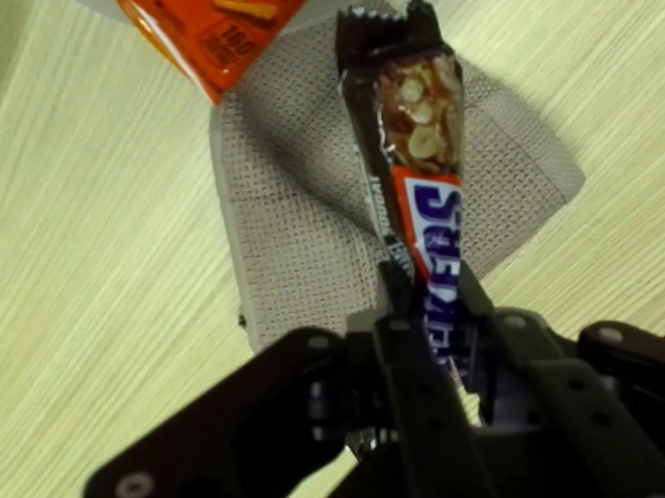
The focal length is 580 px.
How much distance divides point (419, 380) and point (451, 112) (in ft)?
0.208

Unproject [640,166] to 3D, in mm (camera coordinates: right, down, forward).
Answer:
(181, -49, 345)

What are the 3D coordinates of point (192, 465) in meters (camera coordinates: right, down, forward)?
(-0.021, 0.033, 0.088)

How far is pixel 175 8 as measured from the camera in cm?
18.3

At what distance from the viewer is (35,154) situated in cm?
33.4

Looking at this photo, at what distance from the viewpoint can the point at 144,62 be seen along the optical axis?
312mm

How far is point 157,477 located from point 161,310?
0.316 metres

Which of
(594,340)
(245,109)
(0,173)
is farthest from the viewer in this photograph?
(0,173)

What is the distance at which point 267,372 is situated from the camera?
0.111 metres

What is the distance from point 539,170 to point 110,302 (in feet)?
0.927

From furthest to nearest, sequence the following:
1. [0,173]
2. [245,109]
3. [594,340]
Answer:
[0,173]
[245,109]
[594,340]

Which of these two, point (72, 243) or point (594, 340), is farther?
point (72, 243)

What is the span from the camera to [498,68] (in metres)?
0.316

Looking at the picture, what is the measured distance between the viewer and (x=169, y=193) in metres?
0.348

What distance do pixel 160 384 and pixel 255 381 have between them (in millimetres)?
338

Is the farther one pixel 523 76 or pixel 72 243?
pixel 72 243

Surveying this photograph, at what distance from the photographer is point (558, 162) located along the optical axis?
0.328 meters

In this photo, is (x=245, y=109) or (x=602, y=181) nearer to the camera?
(x=245, y=109)

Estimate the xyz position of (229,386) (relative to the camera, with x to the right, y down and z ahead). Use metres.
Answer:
(-0.019, 0.026, 0.107)

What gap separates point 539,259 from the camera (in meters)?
0.374

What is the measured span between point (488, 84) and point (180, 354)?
26.8cm

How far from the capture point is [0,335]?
1.297 feet

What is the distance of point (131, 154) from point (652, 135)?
0.988 ft
